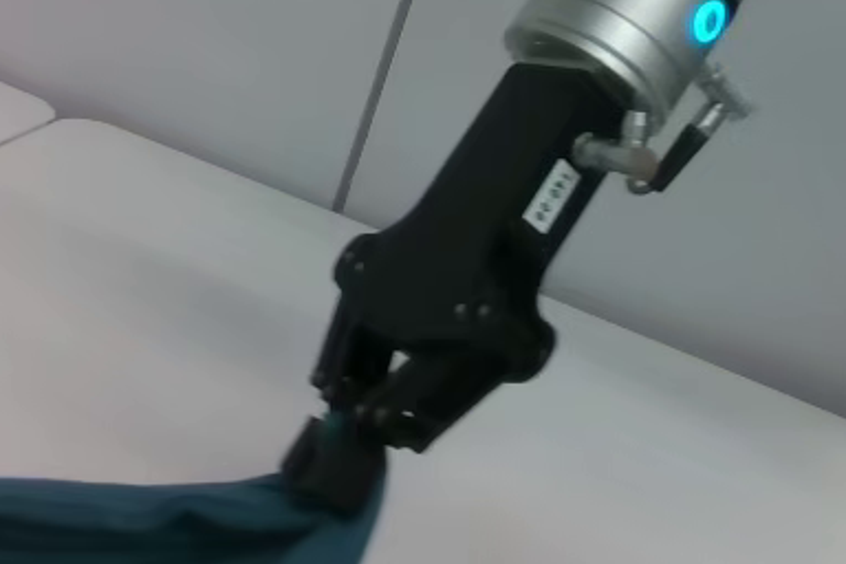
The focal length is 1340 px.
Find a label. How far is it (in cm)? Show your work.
Location: (540, 214)
Endpoints: (534, 226), (571, 166)
Size in pixels = √((571 − 534)² + (226 − 166)²) = 70 px
True size ≈ 2.3 cm
Depth = focal length × true size ÷ size in pixels = 1340 × 2.3 ÷ 70 = 44.0 cm
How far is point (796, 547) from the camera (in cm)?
65.9
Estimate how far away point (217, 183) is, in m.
0.851
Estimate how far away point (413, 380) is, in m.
0.447
